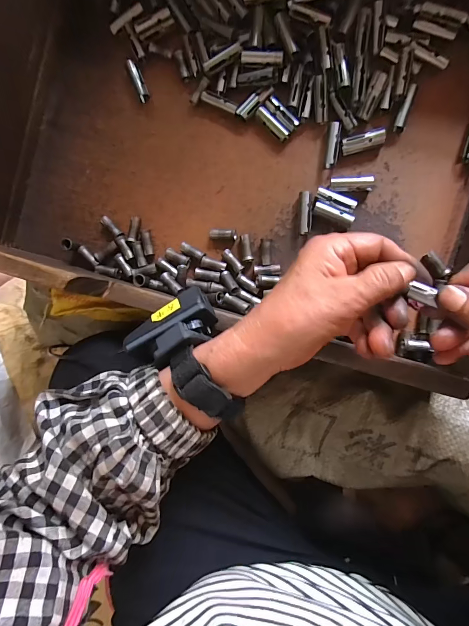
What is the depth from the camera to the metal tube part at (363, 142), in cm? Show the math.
Edges: (340, 148), (386, 135)
Actual span across the line of sight ≈ 4.2 cm
Span in the image = √((386 − 340)² + (148 − 135)²) = 48 px
Focal length ≈ 350 px
Depth = focal length × actual span ÷ span in the image = 350 × 4.2 ÷ 48 = 30.6 cm
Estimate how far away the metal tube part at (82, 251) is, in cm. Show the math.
Edges: (62, 240), (99, 263)
Actual span across the line of sight ≈ 4.4 cm
Span in the image = √((99 − 62)² + (263 − 240)²) = 44 px
Depth = focal length × actual span ÷ span in the image = 350 × 4.4 ÷ 44 = 35.0 cm
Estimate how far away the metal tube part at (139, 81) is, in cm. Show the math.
Edges: (128, 58), (146, 102)
Actual span across the line of sight ≈ 4.6 cm
Span in the image = √((146 − 128)² + (102 − 58)²) = 48 px
Depth = focal length × actual span ÷ span in the image = 350 × 4.6 ÷ 48 = 33.5 cm
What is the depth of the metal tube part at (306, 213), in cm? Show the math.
Edges: (305, 190), (305, 235)
Actual span across the line of sight ≈ 4.1 cm
Span in the image = 235 − 190 = 45 px
Depth = focal length × actual span ÷ span in the image = 350 × 4.1 ÷ 45 = 31.9 cm
